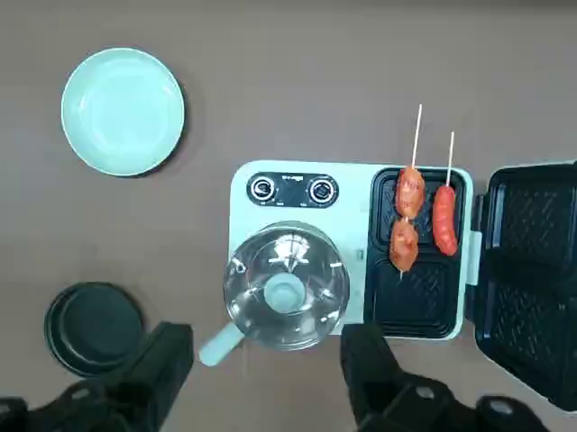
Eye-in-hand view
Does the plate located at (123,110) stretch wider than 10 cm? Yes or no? Yes.
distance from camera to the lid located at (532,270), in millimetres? 404
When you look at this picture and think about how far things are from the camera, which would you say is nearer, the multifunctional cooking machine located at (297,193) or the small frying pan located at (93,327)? multifunctional cooking machine
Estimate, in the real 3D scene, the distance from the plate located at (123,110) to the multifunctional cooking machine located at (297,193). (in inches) 12.4
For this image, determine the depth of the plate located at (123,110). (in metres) 0.558
